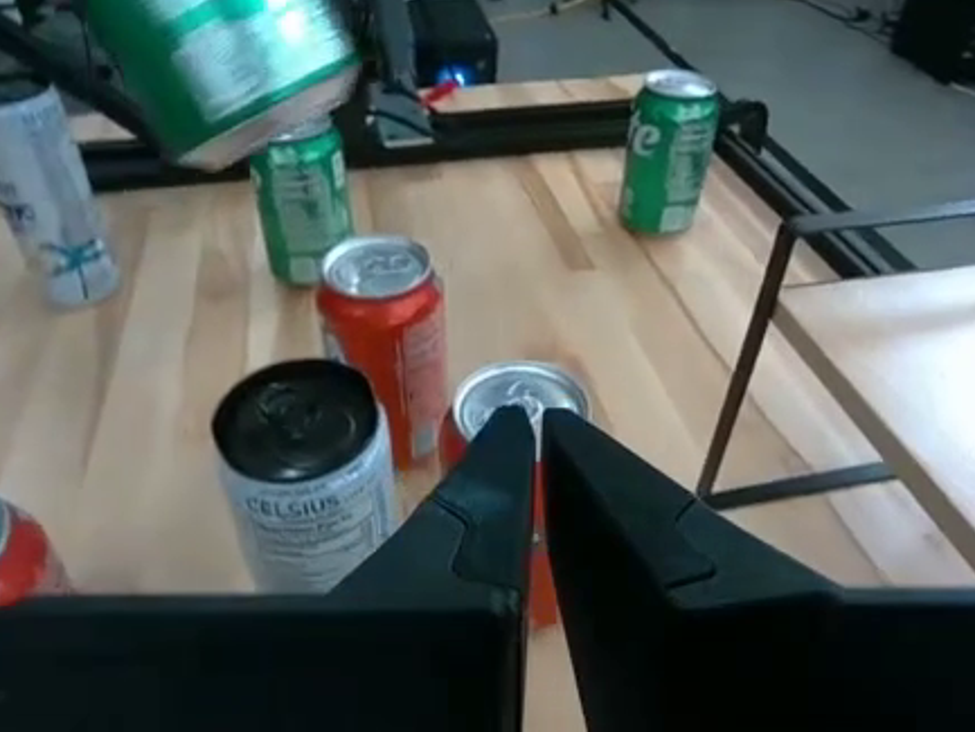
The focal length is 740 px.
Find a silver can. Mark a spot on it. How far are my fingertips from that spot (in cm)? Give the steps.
Where the fingertips would meet: at (551, 446), depth ≈ 10.9 cm
Silver can: at (12, 109), depth ≈ 44.7 cm
Forward = object depth − fingertip depth = 44.7 − 10.9 = 33.8 cm
Right of the fingertips ≈ -29.8 cm
Down from the fingertips ≈ -14.9 cm
Distance = √(forward² + right² + down²) = √(33.8² + (-29.8)² + (-14.9)²) = 47.5 cm
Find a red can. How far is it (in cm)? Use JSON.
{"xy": [381, 291], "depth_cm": 35.3}
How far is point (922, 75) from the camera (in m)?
3.205
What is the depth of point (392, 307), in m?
0.352
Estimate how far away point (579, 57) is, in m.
3.278
